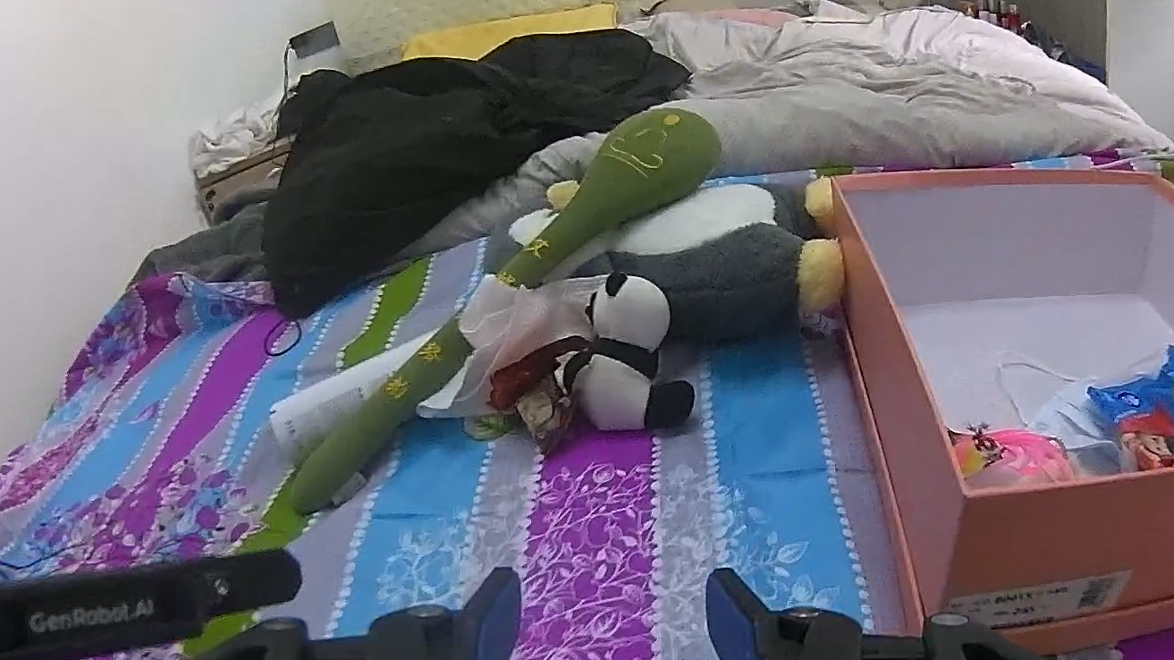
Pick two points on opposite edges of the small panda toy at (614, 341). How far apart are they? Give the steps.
Actual span: about 9.6 cm
Edge pixels: (599, 290), (640, 428)
Apparent span = sqrt((640 - 599)^2 + (428 - 290)^2) = 144 px
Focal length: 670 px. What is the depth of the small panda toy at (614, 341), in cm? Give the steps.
Distance = focal length * actual span / apparent span = 670 * 9.6 / 144 = 44.7 cm
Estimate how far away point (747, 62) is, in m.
0.941
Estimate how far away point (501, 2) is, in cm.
164.5
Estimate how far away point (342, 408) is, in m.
0.484
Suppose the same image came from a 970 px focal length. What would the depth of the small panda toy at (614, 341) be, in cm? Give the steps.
Distance = focal length * actual span / apparent span = 970 * 9.6 / 144 = 64.7 cm
